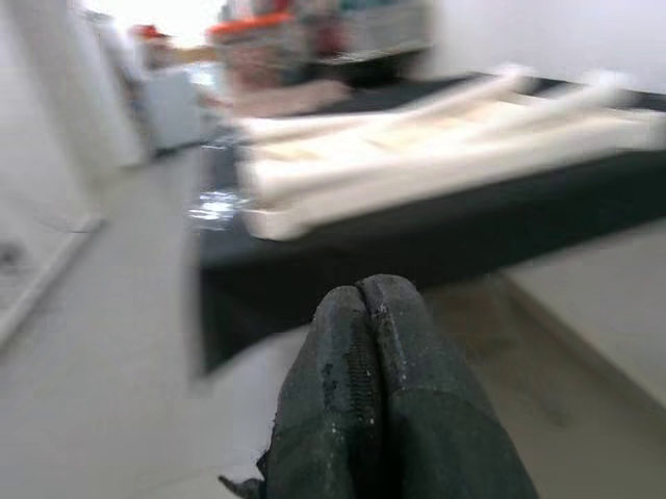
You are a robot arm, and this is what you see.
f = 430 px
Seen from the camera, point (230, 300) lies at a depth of 43.2 cm.
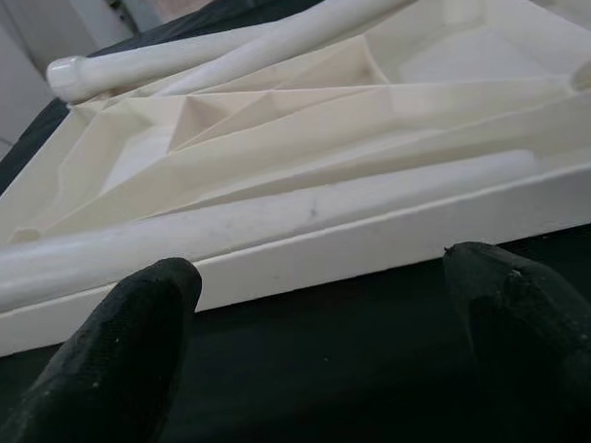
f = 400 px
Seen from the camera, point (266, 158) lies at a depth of 26.0 cm.
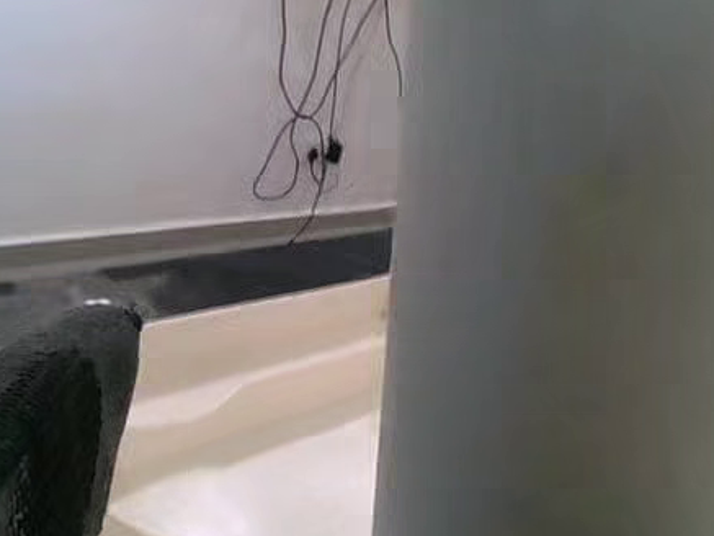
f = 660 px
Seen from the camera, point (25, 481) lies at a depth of 6.5 cm.
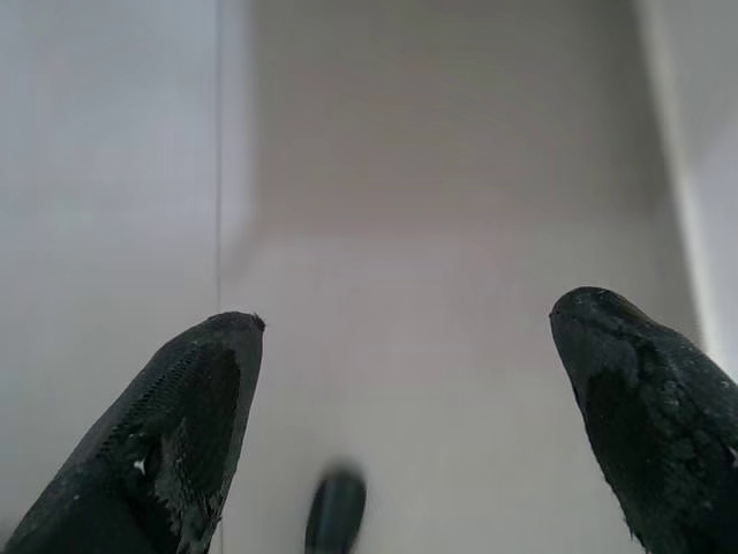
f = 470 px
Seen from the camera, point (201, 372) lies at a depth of 7.3 cm.
